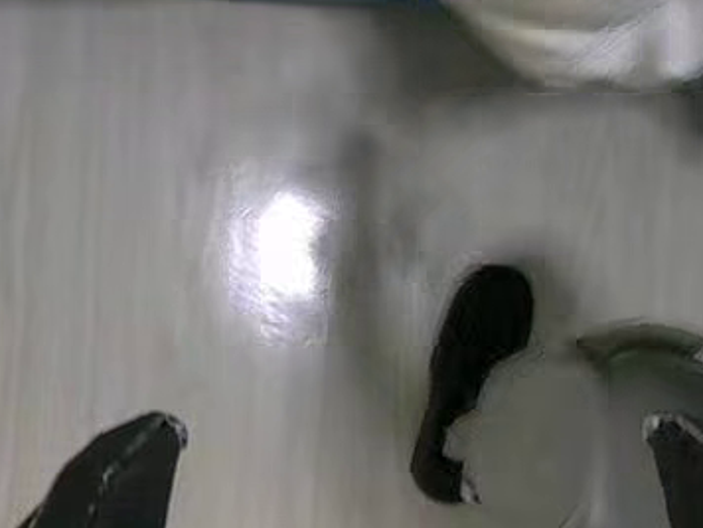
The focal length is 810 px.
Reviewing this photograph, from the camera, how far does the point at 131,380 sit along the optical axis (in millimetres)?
647

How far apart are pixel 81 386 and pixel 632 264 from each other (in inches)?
17.63

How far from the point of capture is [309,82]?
0.619 meters

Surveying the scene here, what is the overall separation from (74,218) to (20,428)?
17.5 cm

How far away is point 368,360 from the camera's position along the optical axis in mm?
644

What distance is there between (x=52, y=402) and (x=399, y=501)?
29.1 centimetres

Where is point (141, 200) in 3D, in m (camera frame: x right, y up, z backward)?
(-0.163, 0.048, -0.634)

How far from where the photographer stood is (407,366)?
0.644 meters

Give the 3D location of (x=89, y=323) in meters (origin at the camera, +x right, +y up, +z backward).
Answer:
(-0.207, -0.047, -0.644)

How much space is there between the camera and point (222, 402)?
64.8 cm

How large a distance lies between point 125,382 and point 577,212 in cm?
38.1

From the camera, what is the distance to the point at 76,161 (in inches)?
24.83

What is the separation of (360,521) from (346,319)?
0.167 meters

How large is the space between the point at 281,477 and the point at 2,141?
13.37 inches

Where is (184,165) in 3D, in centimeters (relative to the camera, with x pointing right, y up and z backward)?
(-12.8, 7.5, -63.1)

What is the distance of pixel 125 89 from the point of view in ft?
2.046

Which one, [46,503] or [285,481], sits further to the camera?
[285,481]

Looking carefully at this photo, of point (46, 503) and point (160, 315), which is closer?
point (46, 503)

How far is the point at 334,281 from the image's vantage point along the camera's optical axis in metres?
0.640

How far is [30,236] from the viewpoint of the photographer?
0.637 metres
